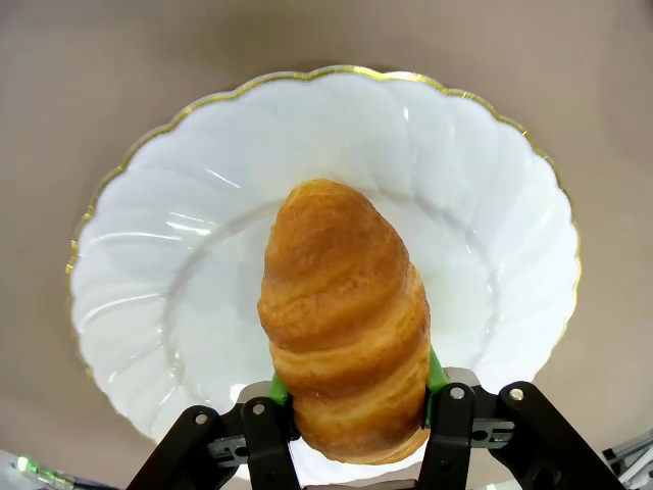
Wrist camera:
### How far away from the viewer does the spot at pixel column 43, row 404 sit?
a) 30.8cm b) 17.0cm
b

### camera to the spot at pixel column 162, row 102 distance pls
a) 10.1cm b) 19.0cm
a

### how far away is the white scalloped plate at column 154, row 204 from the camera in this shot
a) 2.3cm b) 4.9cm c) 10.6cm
c

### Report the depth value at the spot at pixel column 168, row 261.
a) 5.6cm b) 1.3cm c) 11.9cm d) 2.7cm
c

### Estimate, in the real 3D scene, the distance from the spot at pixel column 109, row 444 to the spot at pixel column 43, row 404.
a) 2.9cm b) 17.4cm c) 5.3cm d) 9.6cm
c

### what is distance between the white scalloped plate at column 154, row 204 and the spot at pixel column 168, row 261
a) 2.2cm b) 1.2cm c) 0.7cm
a

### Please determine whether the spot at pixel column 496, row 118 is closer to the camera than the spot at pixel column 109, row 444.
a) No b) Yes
b

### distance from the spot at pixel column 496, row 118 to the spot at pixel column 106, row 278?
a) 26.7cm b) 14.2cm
b

